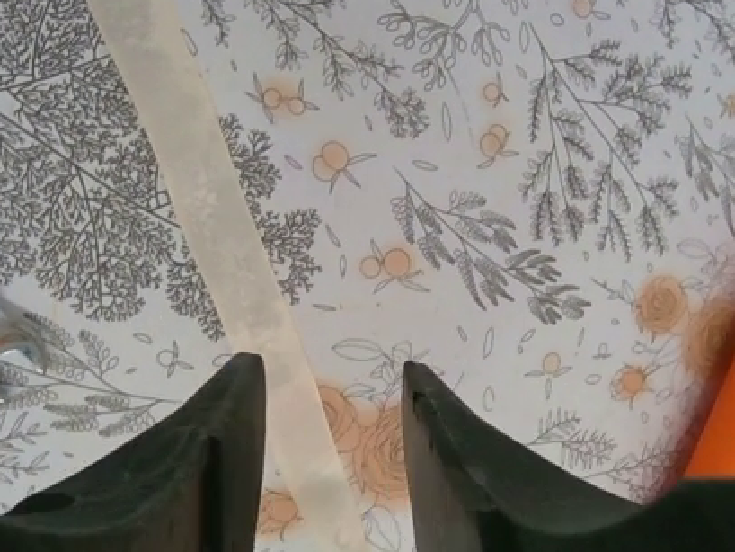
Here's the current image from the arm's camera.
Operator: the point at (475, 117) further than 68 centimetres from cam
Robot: No
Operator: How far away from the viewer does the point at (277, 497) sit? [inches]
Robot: 10.5 inches
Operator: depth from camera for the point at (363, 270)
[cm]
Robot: 26.8 centimetres
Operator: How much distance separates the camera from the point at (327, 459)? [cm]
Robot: 27.4 centimetres
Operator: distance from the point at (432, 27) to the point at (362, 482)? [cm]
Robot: 17.8 centimetres
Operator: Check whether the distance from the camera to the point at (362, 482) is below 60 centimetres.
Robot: Yes
